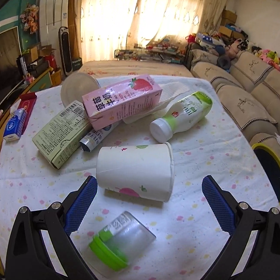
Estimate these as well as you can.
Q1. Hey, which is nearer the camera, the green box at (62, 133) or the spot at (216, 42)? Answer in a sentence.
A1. Between the green box at (62, 133) and the spot at (216, 42), the one more in the foreground is the green box at (62, 133).

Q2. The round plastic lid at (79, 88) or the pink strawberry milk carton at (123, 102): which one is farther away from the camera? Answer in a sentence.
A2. From the camera's viewpoint, the farther of the round plastic lid at (79, 88) and the pink strawberry milk carton at (123, 102) is the round plastic lid.

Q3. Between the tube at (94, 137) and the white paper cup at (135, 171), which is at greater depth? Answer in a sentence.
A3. From the camera's viewpoint, the farther of the tube at (94, 137) and the white paper cup at (135, 171) is the tube.

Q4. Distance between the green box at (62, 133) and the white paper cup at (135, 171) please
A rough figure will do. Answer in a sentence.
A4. The estimated distance from the white paper cup at (135, 171) to the green box at (62, 133) is 137 mm.

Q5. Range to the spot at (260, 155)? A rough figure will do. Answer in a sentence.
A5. In this image, the depth of the spot at (260, 155) is roughly 326 mm.

